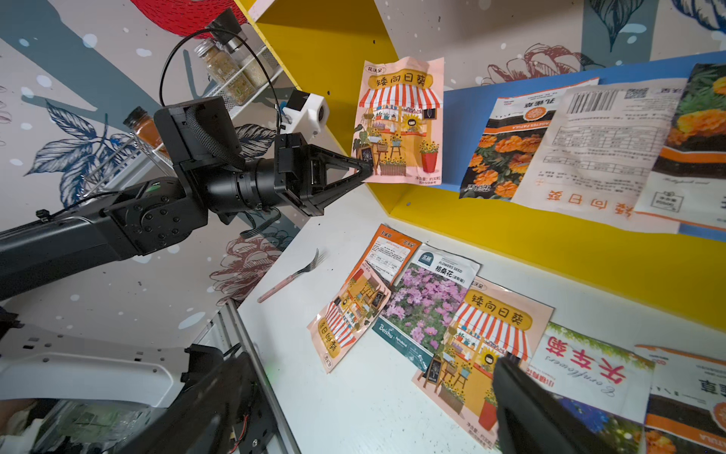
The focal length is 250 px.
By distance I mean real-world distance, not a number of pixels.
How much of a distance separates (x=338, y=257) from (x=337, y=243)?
42 mm

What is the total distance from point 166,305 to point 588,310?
2.824ft

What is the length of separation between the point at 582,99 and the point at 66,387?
26.42 inches

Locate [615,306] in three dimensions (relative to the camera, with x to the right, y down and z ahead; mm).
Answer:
(290, 88, 293)

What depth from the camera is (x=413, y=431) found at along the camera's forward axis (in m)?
0.327

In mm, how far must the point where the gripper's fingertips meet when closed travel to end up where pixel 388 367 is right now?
334

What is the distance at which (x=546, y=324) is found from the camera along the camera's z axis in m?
0.314

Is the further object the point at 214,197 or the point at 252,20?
the point at 252,20

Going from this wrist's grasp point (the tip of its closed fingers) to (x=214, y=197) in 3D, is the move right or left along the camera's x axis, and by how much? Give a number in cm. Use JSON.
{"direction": "left", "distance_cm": 17.8}

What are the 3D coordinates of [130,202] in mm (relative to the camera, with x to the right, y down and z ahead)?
(-236, -20, 257)

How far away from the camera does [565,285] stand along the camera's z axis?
330 millimetres

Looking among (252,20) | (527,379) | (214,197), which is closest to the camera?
(527,379)

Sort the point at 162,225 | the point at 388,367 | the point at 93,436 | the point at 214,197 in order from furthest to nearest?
the point at 93,436
the point at 388,367
the point at 214,197
the point at 162,225

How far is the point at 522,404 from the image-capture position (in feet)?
0.238

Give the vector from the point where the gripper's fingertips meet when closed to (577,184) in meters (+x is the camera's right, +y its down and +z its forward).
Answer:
(0.198, -0.085, 0.143)

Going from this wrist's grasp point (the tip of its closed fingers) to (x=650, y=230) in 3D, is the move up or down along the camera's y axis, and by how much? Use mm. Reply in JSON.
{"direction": "up", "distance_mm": 46}

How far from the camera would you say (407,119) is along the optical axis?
32.2 cm

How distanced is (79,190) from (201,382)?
692 millimetres

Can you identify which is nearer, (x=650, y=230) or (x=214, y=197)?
(x=650, y=230)

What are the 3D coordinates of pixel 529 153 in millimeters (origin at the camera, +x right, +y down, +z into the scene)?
(189, -75, 290)

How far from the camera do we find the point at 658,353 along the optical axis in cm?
25.3

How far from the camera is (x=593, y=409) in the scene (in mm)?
254

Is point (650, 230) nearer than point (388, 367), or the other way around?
point (650, 230)

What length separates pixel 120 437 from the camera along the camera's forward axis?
2.056 ft

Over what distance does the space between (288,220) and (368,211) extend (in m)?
0.298

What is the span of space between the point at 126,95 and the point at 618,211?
2.629ft

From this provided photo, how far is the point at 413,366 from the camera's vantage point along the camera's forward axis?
0.371m
